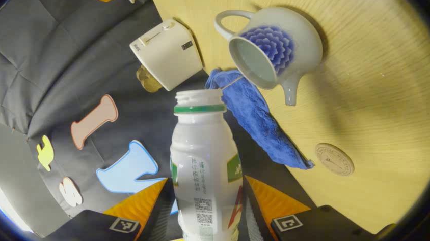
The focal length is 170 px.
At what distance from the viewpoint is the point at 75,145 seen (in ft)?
1.873

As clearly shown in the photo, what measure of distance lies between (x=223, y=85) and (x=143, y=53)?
0.738 ft

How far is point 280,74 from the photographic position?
10.1 cm

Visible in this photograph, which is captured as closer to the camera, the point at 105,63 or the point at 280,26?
the point at 280,26

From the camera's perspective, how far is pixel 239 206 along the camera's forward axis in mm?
117

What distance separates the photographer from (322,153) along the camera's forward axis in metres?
0.245

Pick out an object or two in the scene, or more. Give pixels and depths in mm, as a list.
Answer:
- white plastic bottle [204, 162]: 98 mm
- blue cloth [257, 123]: 372 mm
- round brown coaster [335, 159]: 216 mm
- open white teapot [274, 49]: 89 mm

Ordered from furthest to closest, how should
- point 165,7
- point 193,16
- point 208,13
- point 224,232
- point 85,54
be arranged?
point 85,54 → point 165,7 → point 193,16 → point 208,13 → point 224,232

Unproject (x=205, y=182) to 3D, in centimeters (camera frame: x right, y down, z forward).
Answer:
(-0.6, 4.6, 10.0)

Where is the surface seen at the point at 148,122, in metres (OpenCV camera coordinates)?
(-0.241, 0.009, 0.557)

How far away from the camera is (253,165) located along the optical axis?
0.542m

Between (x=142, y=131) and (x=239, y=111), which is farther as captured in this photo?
(x=142, y=131)

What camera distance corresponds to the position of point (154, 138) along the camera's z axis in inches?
21.68

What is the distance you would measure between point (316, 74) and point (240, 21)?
121 mm

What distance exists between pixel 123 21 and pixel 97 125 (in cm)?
49.0

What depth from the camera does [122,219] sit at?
0.212 ft

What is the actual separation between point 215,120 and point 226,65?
0.961 ft

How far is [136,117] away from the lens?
1.851 feet
